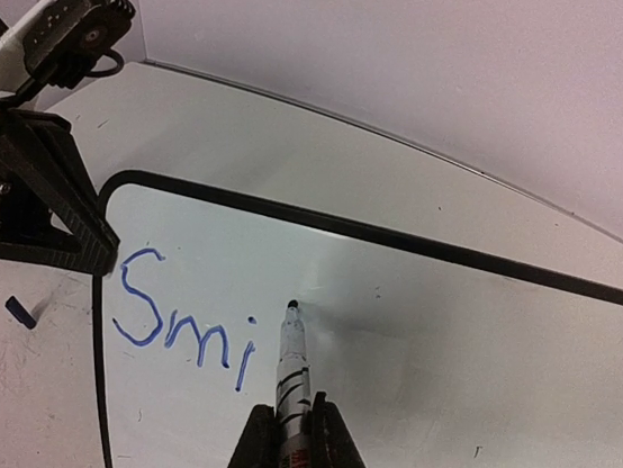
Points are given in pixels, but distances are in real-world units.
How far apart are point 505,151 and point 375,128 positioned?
0.204 m

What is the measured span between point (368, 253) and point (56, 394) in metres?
0.285

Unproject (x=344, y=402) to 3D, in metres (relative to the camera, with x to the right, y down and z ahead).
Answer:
(0.014, 0.070, 0.152)

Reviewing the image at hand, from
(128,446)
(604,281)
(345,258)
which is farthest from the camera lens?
(604,281)

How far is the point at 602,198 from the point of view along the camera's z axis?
0.454 metres

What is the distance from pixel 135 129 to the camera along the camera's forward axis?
0.513m

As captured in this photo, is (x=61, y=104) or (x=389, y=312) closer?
(x=389, y=312)

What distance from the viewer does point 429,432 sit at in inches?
5.83

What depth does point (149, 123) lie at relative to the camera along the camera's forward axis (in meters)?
0.526

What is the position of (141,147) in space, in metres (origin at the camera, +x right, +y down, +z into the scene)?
(-0.231, -0.117, 0.483)

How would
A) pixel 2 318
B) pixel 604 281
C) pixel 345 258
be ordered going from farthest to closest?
pixel 604 281 > pixel 2 318 > pixel 345 258

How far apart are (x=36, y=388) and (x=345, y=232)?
29.8 centimetres

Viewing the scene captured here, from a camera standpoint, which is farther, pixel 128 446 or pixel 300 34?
pixel 300 34

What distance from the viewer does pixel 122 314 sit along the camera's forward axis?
16.3 centimetres

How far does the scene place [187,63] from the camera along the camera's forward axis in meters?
0.680

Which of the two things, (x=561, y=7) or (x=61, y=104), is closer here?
(x=561, y=7)

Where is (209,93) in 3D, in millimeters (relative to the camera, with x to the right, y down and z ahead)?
(-166, -230, 594)

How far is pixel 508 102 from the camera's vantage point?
1.474 feet

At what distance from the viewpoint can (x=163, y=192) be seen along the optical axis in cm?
14.7

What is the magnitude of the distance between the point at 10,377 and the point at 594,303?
408 mm

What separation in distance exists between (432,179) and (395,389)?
0.382m

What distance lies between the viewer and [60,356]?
27.5 centimetres

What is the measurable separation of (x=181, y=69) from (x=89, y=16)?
0.632 metres
